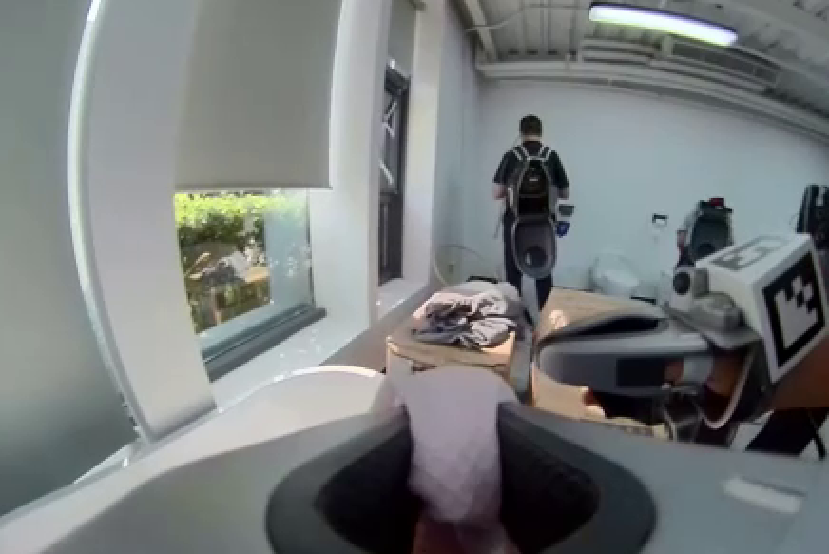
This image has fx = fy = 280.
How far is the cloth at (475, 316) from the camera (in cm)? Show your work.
Real span ≈ 39.7 cm
Opposite edges: (424, 316), (514, 316)
Span in pixels = 514 - 424 = 90 px
Depth = focal length * real span / span in pixels = 280 * 39.7 / 90 = 123.5 cm
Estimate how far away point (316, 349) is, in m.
1.135
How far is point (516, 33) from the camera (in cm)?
241.4
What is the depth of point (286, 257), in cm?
127.0
